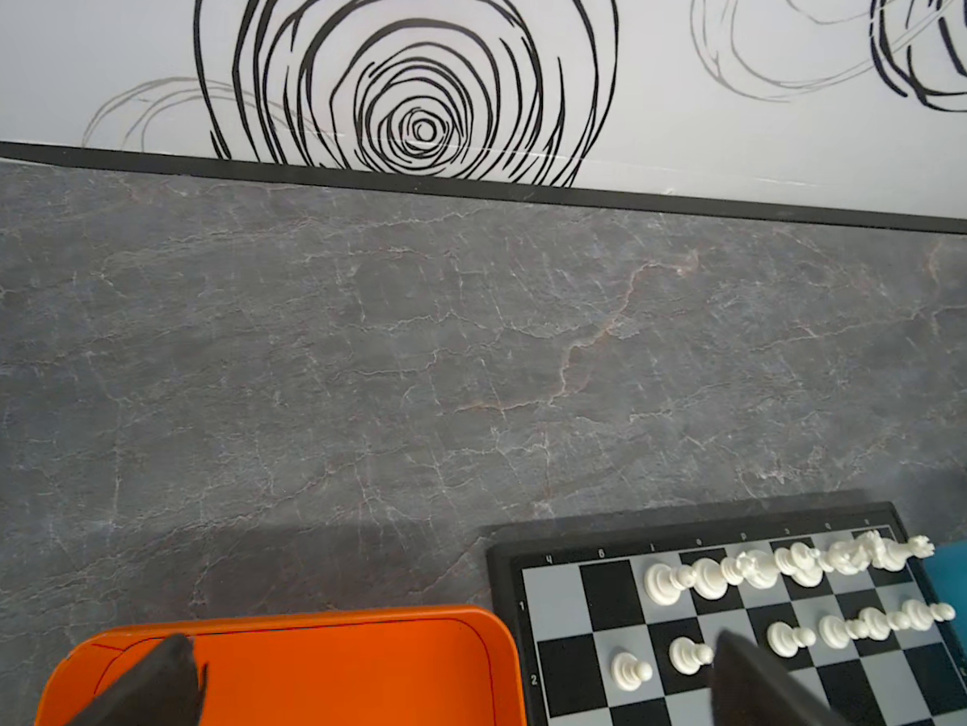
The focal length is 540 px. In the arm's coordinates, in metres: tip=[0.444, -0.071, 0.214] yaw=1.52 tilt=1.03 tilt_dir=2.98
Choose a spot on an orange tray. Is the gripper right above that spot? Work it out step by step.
Orange tray: pixel (362, 722)
Going straight down, the gripper lands at: (372, 694)
Offset right in the image ≈ -0.004 m
Offset up in the image ≈ -0.010 m
Image right, in the arm's axes = (cos(yaw), sin(yaw)) = (cos(1.52), sin(1.52)) = (0.051, 0.999)
Image up, in the arm's axes = (-sin(yaw), cos(yaw)) = (-0.999, 0.051)
Move = offset right × image right + offset up × image up = -0.004 × (0.051, 0.999) + (-0.010) × (-0.999, 0.051) = (0.010, -0.005) m
Target = tip + move = (0.444, -0.071) + (0.010, -0.005) = (0.454, -0.076) m
Distance to move = √(0.010² + (-0.005)²) = 0.011 m
Lined up (within 0.02 m)? 0.011 < 0.02, so yes
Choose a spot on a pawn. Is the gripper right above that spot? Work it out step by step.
Pawn: pixel (691, 655)
Going straight down, the gripper lands at: (372, 694)
Offset right in the image ≈ 0.158 m
Offset up in the image ≈ 0.016 m
Image right, in the arm's axes = (cos(yaw), sin(yaw)) = (cos(1.52), sin(1.52)) = (0.051, 0.999)
Image up, in the arm's axes = (-sin(yaw), cos(yaw)) = (-0.999, 0.051)
Move = offset right × image right + offset up × image up = 0.158 × (0.051, 0.999) + 0.016 × (-0.999, 0.051) = (-0.008, 0.159) m
Target = tip + move = (0.444, -0.071) + (-0.008, 0.159) = (0.436, 0.088) m
Distance to move = √((-0.008)² + 0.159²) = 0.159 m
Lined up (within 0.02 m)? 0.159 ≥ 0.02, so no
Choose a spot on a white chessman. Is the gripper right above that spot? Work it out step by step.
White chessman: pixel (632, 672)
Going straight down, the gripper lands at: (372, 694)
Offset right in the image ≈ 0.126 m
Offset up in the image ≈ 0.008 m
Image right, in the arm's axes = (cos(yaw), sin(yaw)) = (cos(1.52), sin(1.52)) = (0.051, 0.999)
Image up, in the arm's axes = (-sin(yaw), cos(yaw)) = (-0.999, 0.051)
Move = offset right × image right + offset up × image up = 0.126 × (0.051, 0.999) + 0.008 × (-0.999, 0.051) = (-0.002, 0.126) m
Target = tip + move = (0.444, -0.071) + (-0.002, 0.126) = (0.442, 0.055) m
Distance to move = √((-0.002)² + 0.126²) = 0.126 m
Lined up (within 0.02 m)? 0.126 ≥ 0.02, so no
